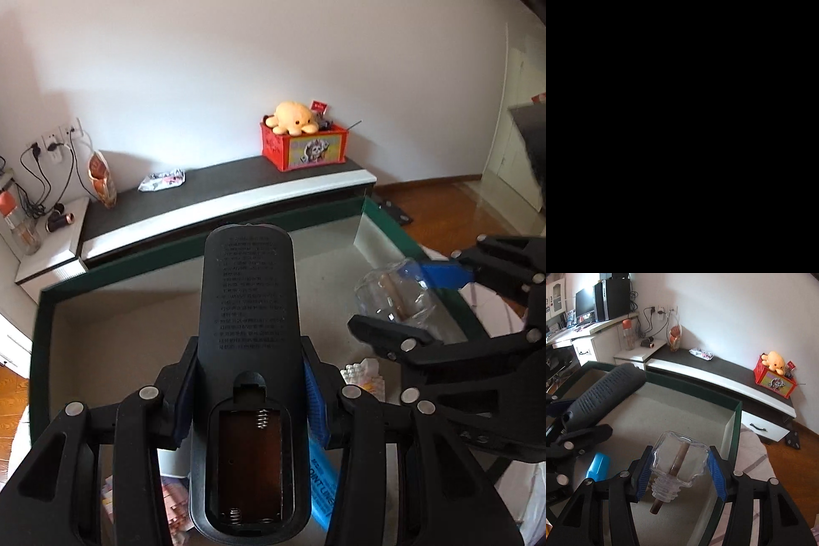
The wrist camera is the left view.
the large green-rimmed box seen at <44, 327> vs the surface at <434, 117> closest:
the large green-rimmed box seen at <44, 327>
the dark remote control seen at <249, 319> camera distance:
0.099 m
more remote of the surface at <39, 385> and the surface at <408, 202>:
the surface at <408, 202>
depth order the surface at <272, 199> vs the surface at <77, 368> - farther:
the surface at <272, 199>
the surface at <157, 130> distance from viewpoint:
0.837 m
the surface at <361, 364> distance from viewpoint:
0.141 m
